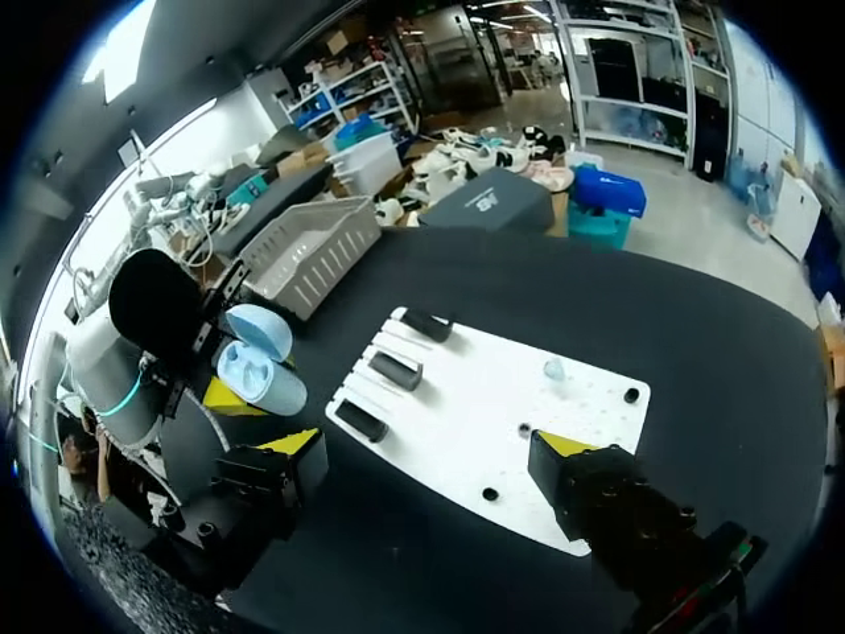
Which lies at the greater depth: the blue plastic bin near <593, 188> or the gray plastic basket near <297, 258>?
the blue plastic bin
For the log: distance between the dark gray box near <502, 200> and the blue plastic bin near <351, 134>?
215.0 cm
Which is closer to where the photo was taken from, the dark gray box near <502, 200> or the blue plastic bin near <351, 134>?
the dark gray box
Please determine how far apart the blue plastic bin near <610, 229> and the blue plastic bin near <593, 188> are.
19.8 cm
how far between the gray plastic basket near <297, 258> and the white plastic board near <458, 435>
54.2 cm
